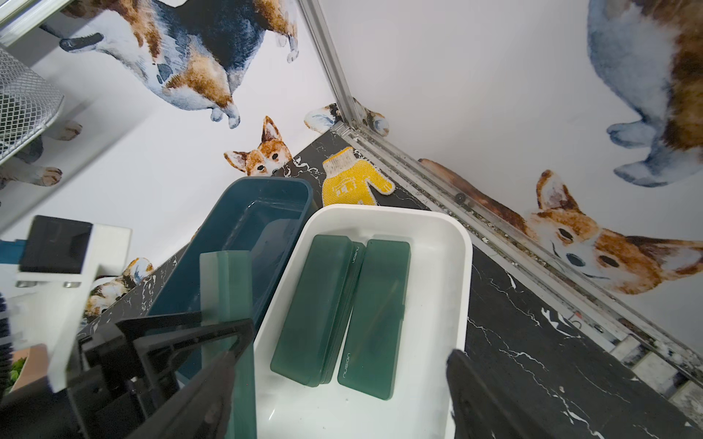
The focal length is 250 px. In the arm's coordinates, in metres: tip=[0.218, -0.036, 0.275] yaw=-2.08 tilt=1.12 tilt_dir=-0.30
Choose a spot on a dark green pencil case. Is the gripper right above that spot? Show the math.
Dark green pencil case: at (228, 296)
Spot straight below the gripper: (427, 392)
Gap right in the image ≈ -0.118 m
Gap up in the image ≈ 0.055 m
Image right, in the arm's axes = (cos(yaw), sin(yaw)) = (cos(-2.08), sin(-2.08)) = (-0.487, -0.873)
Image up, in the arm's axes = (-sin(yaw), cos(yaw)) = (0.873, -0.487)
Move = gap right · image right + gap up · image up = -0.118 · (-0.487, -0.873) + 0.055 · (0.873, -0.487) = (0.105, 0.076) m
Target = tip + move = (0.218, -0.036) + (0.105, 0.076) = (0.323, 0.040) m
Distance to move = √(0.105² + 0.076²) = 0.130 m
Lined up (within 0.02 m)? 0.130 ≥ 0.02, so no
